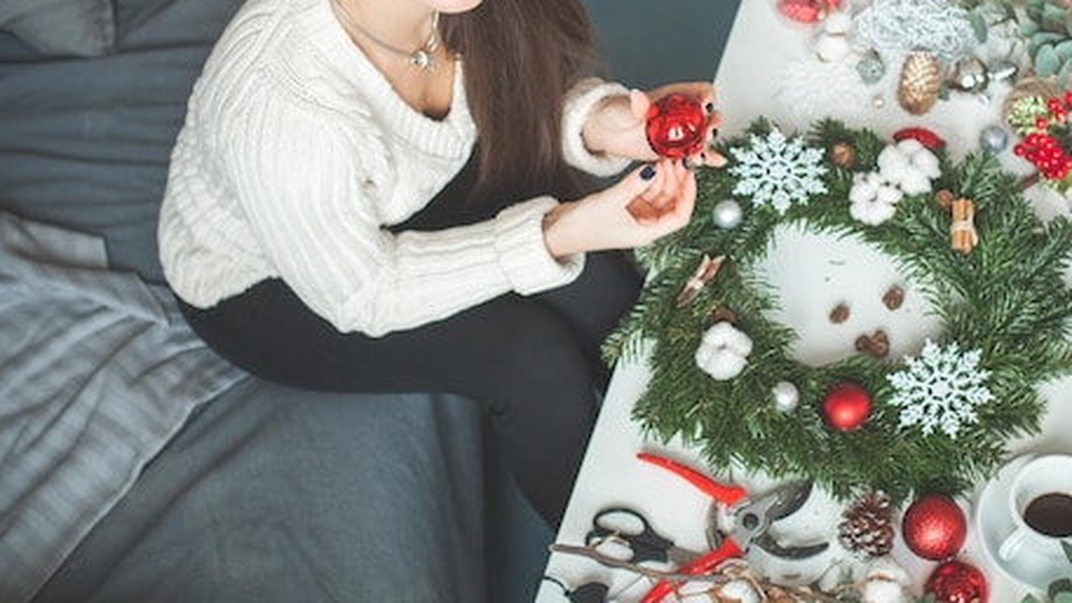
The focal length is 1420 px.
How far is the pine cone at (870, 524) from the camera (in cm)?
122.1
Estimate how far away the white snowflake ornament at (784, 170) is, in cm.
142.6
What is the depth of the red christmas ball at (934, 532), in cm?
120.7
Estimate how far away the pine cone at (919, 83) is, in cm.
150.4
